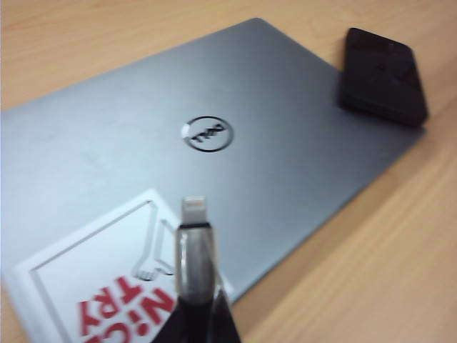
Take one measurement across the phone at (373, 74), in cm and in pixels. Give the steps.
True span ≈ 7.9 cm
Edges: (344, 65), (422, 89)
Apparent span = √((422 - 344)² + (89 - 65)²) = 82 px
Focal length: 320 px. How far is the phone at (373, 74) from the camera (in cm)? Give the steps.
Distance = focal length × true span / apparent span = 320 × 7.9 / 82 = 30.8 cm
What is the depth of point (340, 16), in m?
0.44
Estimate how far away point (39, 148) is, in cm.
23.9
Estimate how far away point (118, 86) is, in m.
0.29
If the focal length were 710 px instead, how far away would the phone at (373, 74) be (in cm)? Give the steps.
Distance = focal length × true span / apparent span = 710 × 7.9 / 82 = 68.4 cm
